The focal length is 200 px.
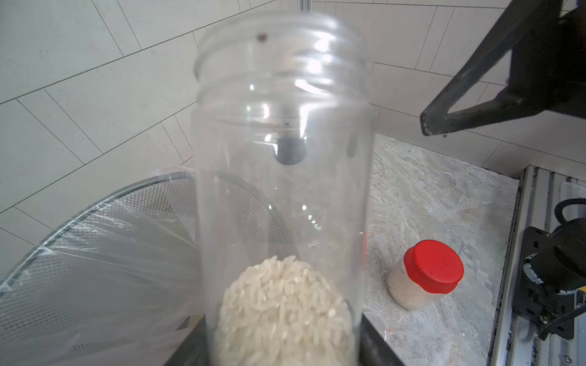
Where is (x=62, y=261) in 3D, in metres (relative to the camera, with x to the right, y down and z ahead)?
(-0.219, 0.064, 0.200)

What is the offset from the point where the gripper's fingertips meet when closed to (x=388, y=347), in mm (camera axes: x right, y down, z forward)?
(33, -4, -30)

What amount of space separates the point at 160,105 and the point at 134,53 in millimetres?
100

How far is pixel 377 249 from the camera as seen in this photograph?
44.8 centimetres

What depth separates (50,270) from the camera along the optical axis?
0.19 metres

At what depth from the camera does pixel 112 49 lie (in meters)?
0.38

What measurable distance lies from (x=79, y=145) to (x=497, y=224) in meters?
0.91

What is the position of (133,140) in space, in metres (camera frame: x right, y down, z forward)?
(-0.347, -0.111, 0.471)

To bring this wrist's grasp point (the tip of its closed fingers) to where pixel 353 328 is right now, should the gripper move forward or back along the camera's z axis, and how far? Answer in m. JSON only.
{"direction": "back", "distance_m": 0.024}

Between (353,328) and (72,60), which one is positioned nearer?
(353,328)

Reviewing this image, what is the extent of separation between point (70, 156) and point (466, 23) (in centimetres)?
91.0

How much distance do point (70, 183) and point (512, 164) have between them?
43.26 inches

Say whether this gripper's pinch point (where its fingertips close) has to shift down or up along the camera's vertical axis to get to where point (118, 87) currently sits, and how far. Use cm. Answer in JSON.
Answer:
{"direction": "up", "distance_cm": 24.7}

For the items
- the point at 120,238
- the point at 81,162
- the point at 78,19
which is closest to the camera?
the point at 120,238

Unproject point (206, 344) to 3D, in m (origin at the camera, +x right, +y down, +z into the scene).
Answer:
(-0.027, 0.049, 0.070)

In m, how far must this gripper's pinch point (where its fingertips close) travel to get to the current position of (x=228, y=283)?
0.05

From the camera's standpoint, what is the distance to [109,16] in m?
0.36

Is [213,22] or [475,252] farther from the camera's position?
[213,22]

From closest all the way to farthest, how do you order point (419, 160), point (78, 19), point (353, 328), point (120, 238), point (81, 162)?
point (353, 328)
point (120, 238)
point (78, 19)
point (81, 162)
point (419, 160)

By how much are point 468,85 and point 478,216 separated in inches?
19.67

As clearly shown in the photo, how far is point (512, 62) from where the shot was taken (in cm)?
13.8

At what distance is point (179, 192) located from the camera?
10.34 inches

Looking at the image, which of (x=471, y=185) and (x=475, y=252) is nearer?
(x=475, y=252)

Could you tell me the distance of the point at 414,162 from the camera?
0.60 metres

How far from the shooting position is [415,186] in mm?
546

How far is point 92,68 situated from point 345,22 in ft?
2.16

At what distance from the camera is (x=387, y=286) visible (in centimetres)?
40.2
